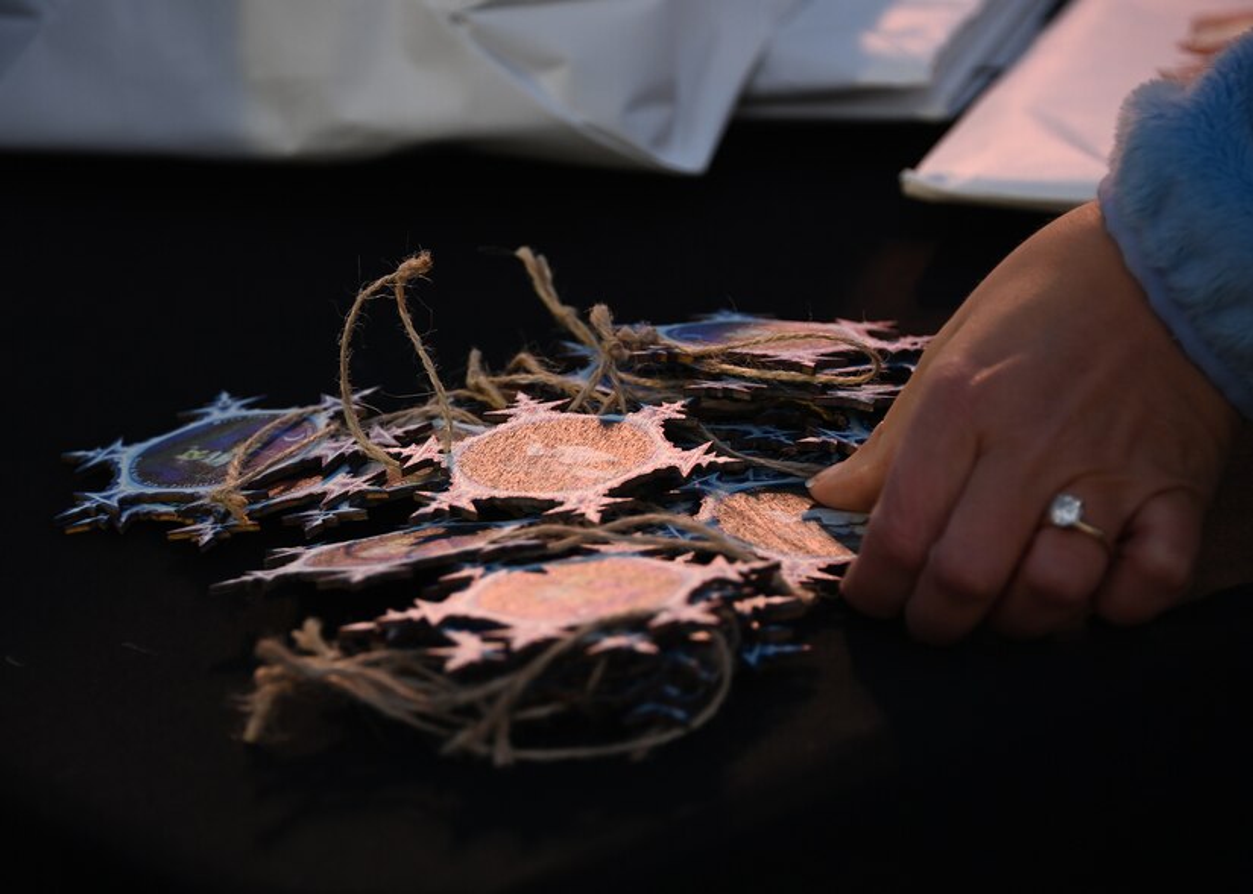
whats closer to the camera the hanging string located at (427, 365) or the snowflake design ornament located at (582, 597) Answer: the snowflake design ornament
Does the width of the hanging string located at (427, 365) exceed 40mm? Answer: no
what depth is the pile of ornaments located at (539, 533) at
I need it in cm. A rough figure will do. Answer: 46cm
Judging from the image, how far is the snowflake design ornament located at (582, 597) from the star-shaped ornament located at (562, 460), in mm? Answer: 65mm
